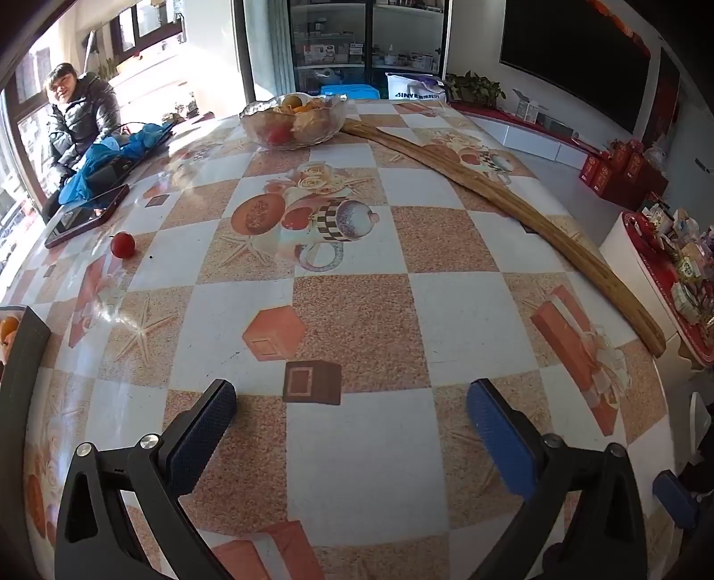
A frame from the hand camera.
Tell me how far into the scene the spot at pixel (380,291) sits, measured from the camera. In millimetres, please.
143

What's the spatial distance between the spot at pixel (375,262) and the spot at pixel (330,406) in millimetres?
85

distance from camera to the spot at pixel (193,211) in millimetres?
192

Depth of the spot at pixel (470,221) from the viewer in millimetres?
182

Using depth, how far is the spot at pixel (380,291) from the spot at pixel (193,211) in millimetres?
169

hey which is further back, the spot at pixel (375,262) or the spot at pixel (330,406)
spot at pixel (375,262)

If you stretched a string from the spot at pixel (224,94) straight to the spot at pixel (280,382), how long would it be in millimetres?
1337

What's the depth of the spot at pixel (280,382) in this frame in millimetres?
115

